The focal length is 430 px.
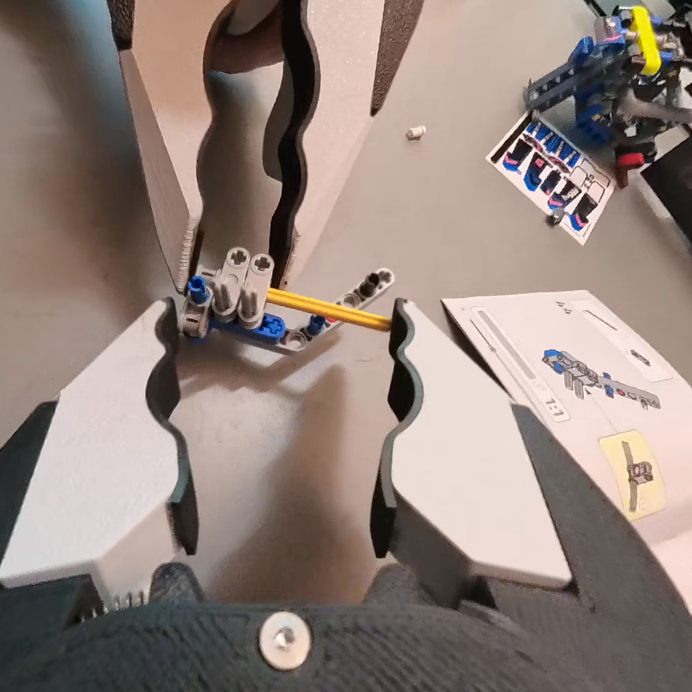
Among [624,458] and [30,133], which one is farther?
[624,458]

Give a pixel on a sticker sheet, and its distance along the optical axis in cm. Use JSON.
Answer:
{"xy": [551, 179], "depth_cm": 29.8}

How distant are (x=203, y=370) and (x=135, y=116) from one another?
8.4 centimetres

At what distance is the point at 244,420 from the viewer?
15.3 centimetres

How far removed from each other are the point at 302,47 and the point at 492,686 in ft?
0.48

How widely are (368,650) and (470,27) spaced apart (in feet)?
1.32

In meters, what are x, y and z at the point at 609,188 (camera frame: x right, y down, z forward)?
(0.174, -0.108, 0.323)

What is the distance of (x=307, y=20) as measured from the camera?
12.0cm

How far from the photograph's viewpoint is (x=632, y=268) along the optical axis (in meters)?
0.30

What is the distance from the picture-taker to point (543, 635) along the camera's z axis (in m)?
0.06

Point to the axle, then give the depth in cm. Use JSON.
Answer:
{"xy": [327, 308], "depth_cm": 13.7}

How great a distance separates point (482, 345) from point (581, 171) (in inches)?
7.37

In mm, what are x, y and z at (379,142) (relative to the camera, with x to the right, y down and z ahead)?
(16, -113, 243)

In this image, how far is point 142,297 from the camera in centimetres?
15.2

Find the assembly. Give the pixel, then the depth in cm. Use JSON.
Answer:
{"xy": [243, 297], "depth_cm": 12.1}

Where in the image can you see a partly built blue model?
(640, 84)

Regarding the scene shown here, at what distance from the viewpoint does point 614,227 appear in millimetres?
307

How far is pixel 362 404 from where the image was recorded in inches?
6.99

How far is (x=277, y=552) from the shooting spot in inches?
5.61
